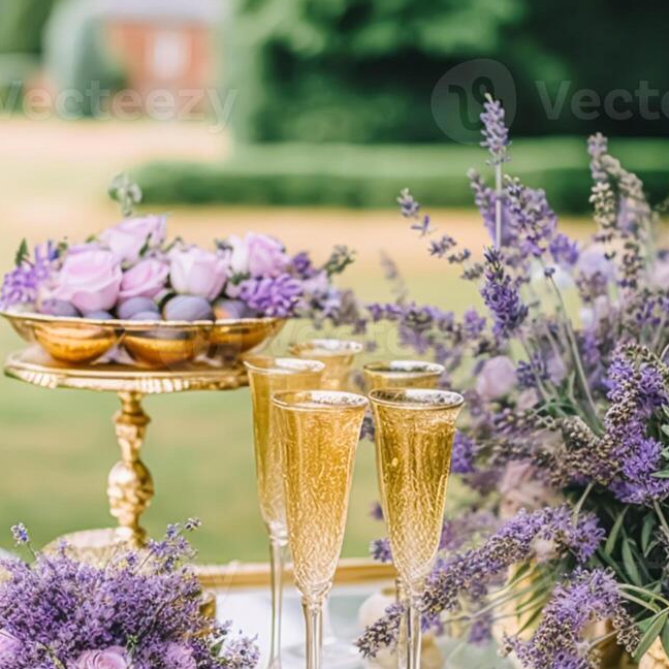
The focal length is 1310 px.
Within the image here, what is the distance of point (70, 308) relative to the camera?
1453 mm

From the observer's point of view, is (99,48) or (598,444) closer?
(598,444)

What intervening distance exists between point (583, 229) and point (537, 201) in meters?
5.00

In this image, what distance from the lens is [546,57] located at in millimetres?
6507

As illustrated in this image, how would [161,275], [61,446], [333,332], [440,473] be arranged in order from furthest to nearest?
[61,446] → [333,332] → [161,275] → [440,473]

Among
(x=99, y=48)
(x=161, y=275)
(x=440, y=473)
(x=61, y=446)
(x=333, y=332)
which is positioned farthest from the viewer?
(x=99, y=48)

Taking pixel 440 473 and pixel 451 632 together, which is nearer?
pixel 440 473

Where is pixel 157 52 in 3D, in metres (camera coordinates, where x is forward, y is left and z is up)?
(6.15, 0.83, 1.32)

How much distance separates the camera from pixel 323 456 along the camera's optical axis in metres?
1.08

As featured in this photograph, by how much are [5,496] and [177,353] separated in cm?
346

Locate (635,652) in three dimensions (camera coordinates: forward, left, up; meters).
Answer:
(1.17, -0.27, -0.28)

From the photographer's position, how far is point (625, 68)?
21.9 ft

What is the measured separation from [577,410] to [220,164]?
15.8 ft

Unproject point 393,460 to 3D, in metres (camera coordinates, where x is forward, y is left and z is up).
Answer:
(1.11, -0.05, -0.11)

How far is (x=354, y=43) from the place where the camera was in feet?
21.3

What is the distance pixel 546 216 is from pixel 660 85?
5621 mm

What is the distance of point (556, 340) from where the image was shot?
1463 mm

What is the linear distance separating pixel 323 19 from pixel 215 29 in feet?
1.79

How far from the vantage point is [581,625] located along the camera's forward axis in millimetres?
1169

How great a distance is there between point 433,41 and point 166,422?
2.35m

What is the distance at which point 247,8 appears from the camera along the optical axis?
642 cm

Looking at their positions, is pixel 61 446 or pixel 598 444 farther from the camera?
pixel 61 446

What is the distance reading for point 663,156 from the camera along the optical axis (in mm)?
6405
